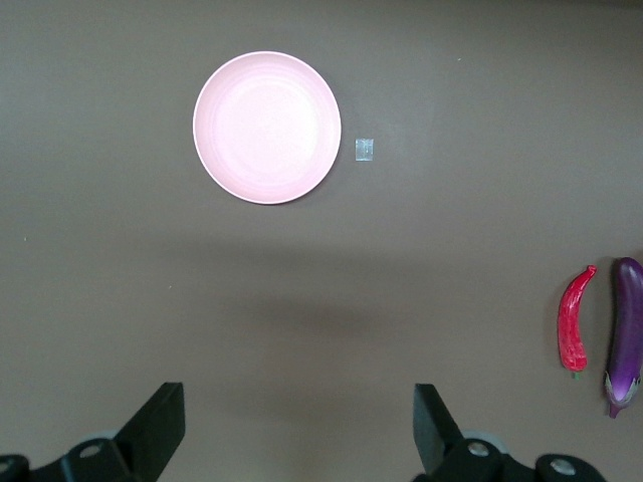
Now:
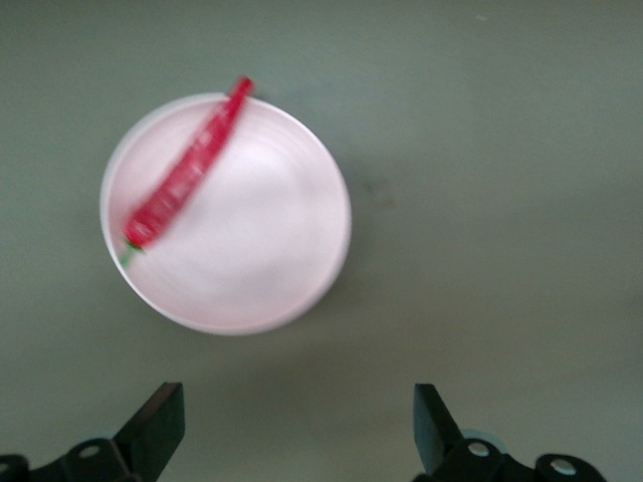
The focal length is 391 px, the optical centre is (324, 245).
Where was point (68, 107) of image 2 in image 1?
[200, 37]
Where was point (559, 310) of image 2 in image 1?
[466, 272]
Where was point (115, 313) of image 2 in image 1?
[178, 168]
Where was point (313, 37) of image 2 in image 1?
[352, 40]
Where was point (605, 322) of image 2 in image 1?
[498, 294]
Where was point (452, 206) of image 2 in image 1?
[409, 171]
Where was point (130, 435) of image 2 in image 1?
on the gripper
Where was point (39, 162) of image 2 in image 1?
[172, 63]
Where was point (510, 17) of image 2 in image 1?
[478, 63]
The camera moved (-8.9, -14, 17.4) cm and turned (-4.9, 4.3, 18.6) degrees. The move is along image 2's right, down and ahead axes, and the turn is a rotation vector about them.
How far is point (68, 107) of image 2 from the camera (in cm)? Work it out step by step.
Same point in image 1: (200, 37)
Lens distortion: small
Corrected for the turn = (200, 37) rotated by (4.9, -4.3, -18.6) degrees = (89, 45)
Parallax in y = 45 − 107 = -62 px
Pixels from centre = 45 − 245 = -200 px
Depth = (focal length × move down − pixels from centre × move ahead) ÷ parallax = (391 × (-14) − (-200) × 17.4) ÷ (-62) = (-5474 − (-3480)) ÷ (-62) = -1994 ÷ (-62) = 32.2 cm
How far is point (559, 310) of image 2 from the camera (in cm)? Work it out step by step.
Same point in image 1: (466, 272)
Lens distortion: small
Corrected for the turn = (466, 272) rotated by (4.9, -4.3, -18.6) degrees = (430, 198)
Parallax in x = 430 − 559 = -129 px
Pixels from centre = 430 − 324 = 106 px
Depth = (focal length × move right − pixels from centre × move ahead) ÷ parallax = (391 × (-8.9) − 106 × 17.4) ÷ (-129) = (-3479.9 − 1844.4) ÷ (-129) = -5324.3 ÷ (-129) = 41.3 cm
